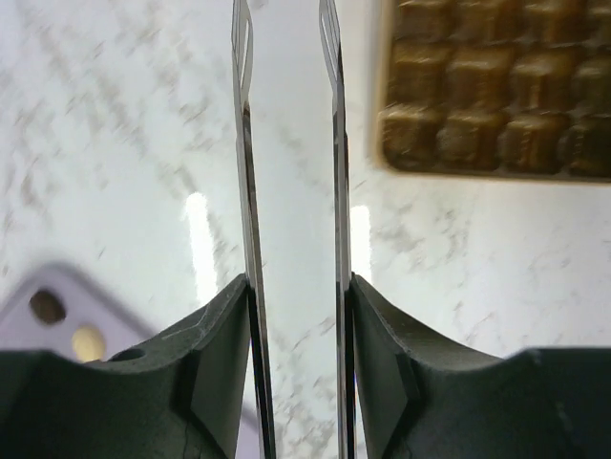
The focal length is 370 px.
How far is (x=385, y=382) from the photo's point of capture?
80mm

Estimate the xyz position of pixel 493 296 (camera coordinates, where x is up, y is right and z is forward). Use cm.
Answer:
(-6.0, 17.1, 33.6)

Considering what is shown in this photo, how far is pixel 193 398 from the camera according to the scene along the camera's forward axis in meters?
0.069

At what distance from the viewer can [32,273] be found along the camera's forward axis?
351mm

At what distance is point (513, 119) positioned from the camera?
257 millimetres

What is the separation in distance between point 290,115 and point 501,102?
15.8 cm

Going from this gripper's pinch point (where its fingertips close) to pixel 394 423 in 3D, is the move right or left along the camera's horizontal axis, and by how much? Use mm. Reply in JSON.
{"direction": "right", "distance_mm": 20}

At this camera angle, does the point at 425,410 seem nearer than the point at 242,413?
Yes

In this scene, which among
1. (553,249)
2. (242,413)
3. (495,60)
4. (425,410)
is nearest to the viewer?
(425,410)

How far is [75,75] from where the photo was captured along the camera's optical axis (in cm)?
31.1

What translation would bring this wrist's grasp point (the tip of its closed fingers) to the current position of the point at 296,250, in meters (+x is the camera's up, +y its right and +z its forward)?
(0.003, -0.005, 0.186)

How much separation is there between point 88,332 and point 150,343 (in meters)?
0.331

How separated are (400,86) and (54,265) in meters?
0.342

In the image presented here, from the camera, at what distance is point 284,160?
1.045 feet

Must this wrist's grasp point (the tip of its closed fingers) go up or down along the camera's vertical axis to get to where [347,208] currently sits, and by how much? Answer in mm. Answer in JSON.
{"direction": "up", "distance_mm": 39}

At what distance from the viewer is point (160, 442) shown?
0.200ft

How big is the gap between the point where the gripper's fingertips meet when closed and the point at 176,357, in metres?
0.082

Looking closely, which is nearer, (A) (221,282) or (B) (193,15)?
(B) (193,15)

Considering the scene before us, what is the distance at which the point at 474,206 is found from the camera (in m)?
0.319

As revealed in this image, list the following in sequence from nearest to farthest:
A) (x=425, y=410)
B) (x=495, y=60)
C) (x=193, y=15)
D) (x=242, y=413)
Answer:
(x=425, y=410)
(x=495, y=60)
(x=193, y=15)
(x=242, y=413)

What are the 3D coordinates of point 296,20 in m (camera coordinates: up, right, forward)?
(0.166, -0.006, 0.294)

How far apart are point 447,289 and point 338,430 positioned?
0.181 metres

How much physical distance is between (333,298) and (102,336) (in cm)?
22.7

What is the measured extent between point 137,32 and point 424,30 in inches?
8.89

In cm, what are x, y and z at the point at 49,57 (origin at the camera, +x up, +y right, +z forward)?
(14.4, -21.3, 30.9)

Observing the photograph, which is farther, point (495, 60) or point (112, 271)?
point (112, 271)

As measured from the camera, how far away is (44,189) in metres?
0.335
